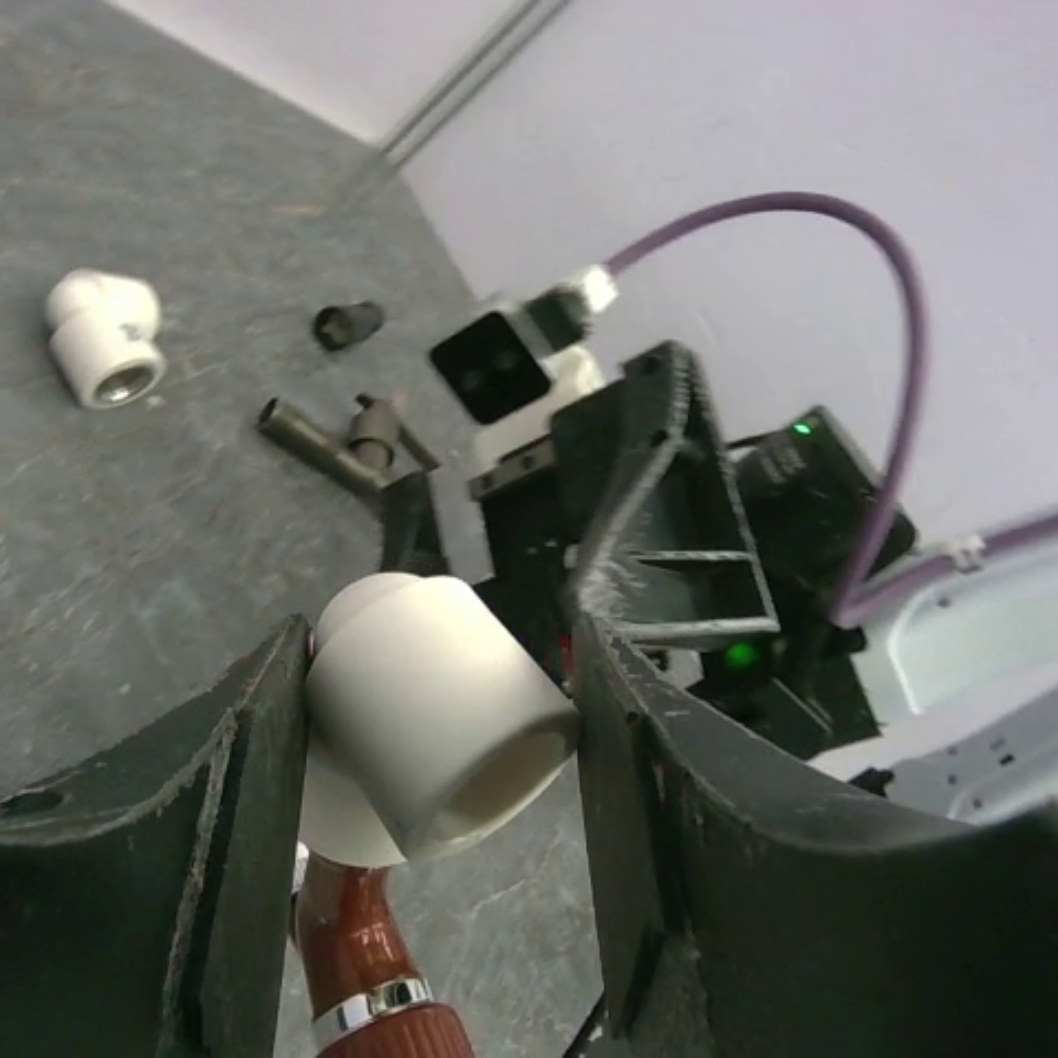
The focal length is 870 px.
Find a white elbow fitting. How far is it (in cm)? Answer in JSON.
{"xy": [441, 728], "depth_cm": 12.4}
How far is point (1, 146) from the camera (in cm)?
42.1
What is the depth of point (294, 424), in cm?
46.0
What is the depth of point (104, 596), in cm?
32.7
